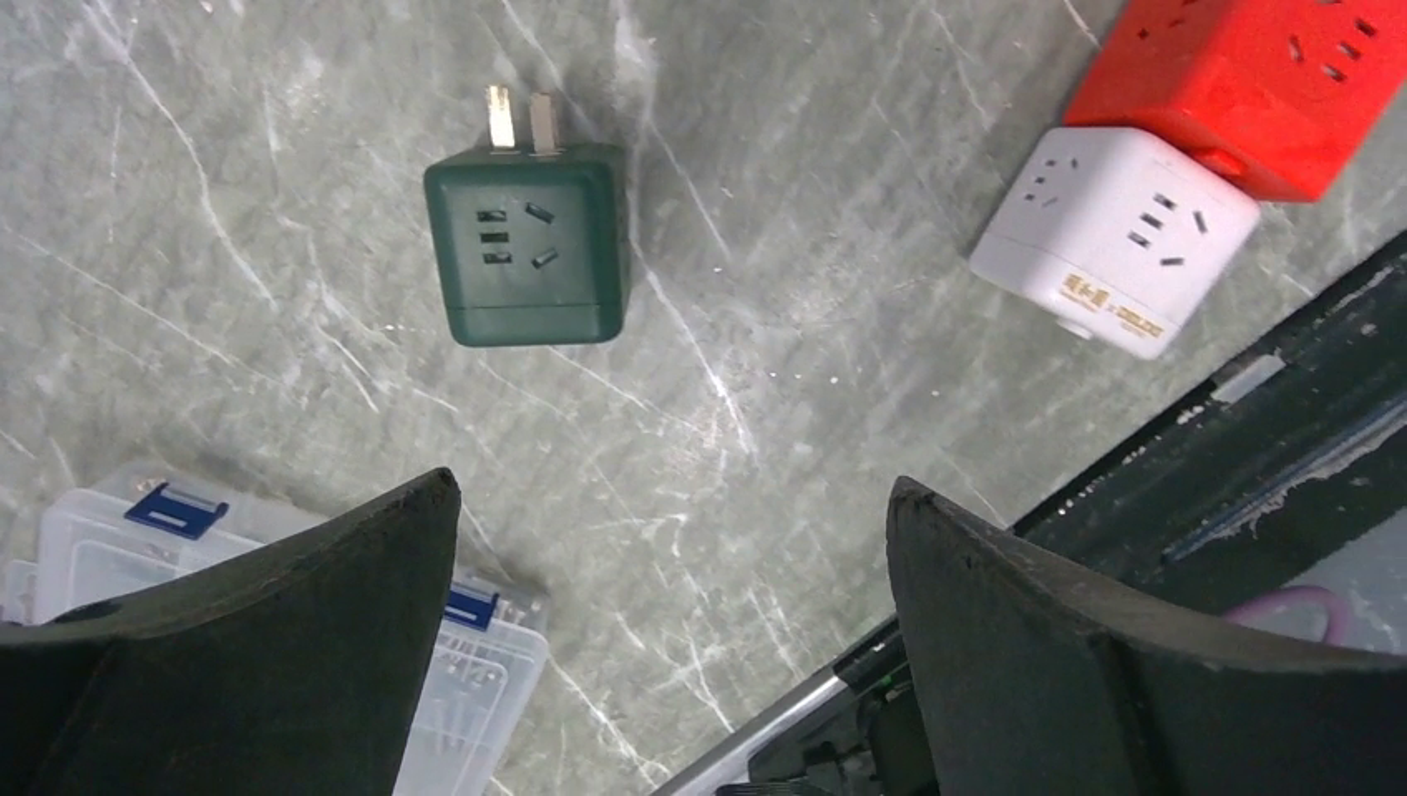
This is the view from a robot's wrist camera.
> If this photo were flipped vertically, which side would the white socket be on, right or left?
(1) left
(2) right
(2) right
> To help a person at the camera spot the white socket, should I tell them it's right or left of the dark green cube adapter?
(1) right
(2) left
(1) right
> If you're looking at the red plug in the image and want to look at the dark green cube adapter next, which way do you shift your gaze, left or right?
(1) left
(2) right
(1) left
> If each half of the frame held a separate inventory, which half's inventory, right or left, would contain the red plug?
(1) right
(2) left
(1) right
